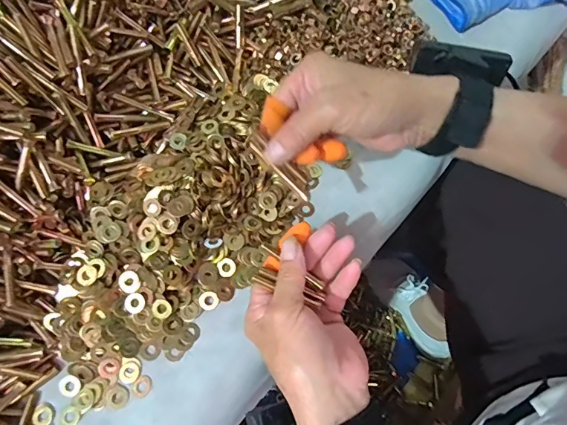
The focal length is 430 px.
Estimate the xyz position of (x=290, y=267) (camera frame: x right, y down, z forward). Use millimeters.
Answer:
(5, 40, 308)

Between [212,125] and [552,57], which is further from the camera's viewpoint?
[552,57]

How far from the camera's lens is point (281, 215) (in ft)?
1.307

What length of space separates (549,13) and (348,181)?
1.013 ft

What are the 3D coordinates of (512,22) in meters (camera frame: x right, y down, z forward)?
(0.261, -0.216, 0.483)

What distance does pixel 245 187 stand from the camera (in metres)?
0.393

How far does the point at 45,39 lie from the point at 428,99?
1.038 ft

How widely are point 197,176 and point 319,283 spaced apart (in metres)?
0.144

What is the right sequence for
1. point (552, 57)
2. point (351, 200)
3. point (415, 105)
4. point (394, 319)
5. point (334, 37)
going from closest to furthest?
point (415, 105) < point (351, 200) < point (334, 37) < point (552, 57) < point (394, 319)

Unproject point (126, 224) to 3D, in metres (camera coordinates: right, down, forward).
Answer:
(-0.136, 0.010, 0.373)

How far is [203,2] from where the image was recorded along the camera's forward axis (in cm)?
43.7

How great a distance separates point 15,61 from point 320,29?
11.05 inches

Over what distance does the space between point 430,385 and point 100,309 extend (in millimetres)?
656

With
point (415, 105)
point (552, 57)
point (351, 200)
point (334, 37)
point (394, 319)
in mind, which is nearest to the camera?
point (415, 105)

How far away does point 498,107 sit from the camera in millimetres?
289

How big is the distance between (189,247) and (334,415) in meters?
0.187

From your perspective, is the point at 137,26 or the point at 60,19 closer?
the point at 60,19

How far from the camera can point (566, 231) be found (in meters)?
0.456

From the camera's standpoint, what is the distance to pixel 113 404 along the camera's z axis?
1.151ft

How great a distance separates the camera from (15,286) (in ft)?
1.147

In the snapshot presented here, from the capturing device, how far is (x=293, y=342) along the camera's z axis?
0.892 ft

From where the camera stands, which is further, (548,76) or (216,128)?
(548,76)

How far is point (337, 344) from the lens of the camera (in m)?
0.291
